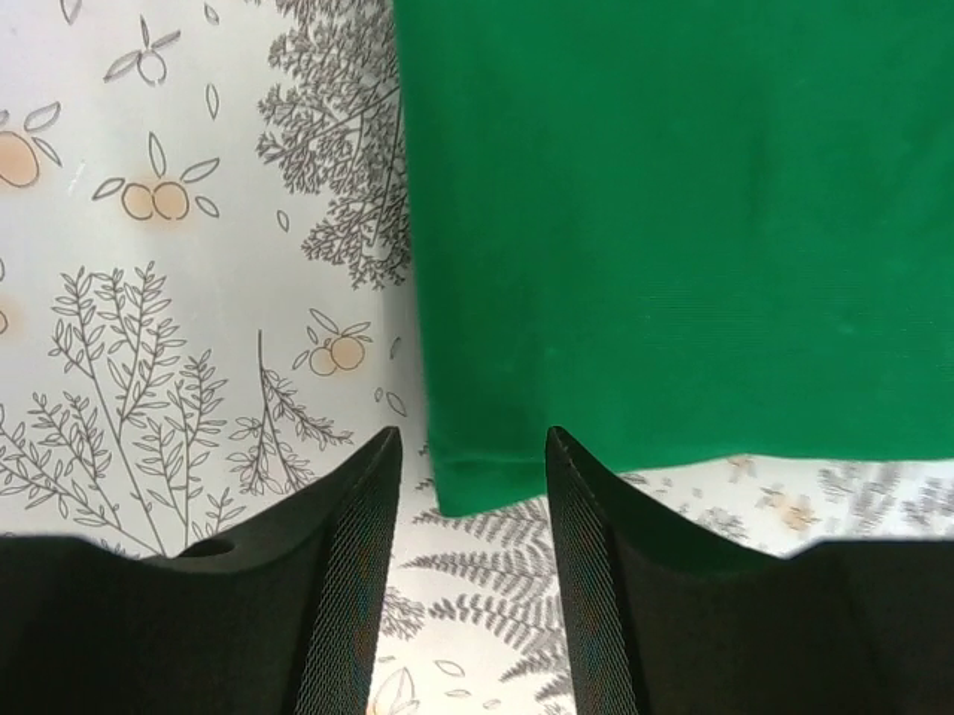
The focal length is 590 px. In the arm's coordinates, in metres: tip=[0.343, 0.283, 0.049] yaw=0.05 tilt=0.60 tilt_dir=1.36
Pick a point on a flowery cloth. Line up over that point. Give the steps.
Flowery cloth: at (210, 328)
Going straight down, the gripper lands at: (458, 404)
Gap right in the image ≈ -0.069 m
Gap up in the image ≈ 0.023 m
Image right, in the arm's axes = (cos(yaw), sin(yaw)) = (cos(0.05), sin(0.05)) = (0.999, 0.050)
Image up, in the arm's axes = (-sin(yaw), cos(yaw)) = (-0.050, 0.999)
Move = gap right × image right + gap up × image up = -0.069 × (0.999, 0.050) + 0.023 × (-0.050, 0.999) = (-0.070, 0.020) m
Target = tip + move = (0.343, 0.283) + (-0.070, 0.020) = (0.273, 0.303) m
Distance to move = √((-0.070)² + 0.020²) = 0.073 m
Already lined up (within 0.02 m)? 0.073 ≥ 0.02, so no
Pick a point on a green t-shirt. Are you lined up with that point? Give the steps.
Green t-shirt: at (683, 201)
Going straight down, the gripper lands at: (458, 404)
Gap right in the image ≈ 0.064 m
Gap up in the image ≈ 0.058 m
Image right, in the arm's axes = (cos(yaw), sin(yaw)) = (cos(0.05), sin(0.05)) = (0.999, 0.050)
Image up, in the arm's axes = (-sin(yaw), cos(yaw)) = (-0.050, 0.999)
Move = gap right × image right + gap up × image up = 0.064 × (0.999, 0.050) + 0.058 × (-0.050, 0.999) = (0.061, 0.061) m
Target = tip + move = (0.343, 0.283) + (0.061, 0.061) = (0.404, 0.344) m
Distance to move = √(0.061² + 0.061²) = 0.086 m
Lined up (within 0.02 m)? 0.086 ≥ 0.02, so no
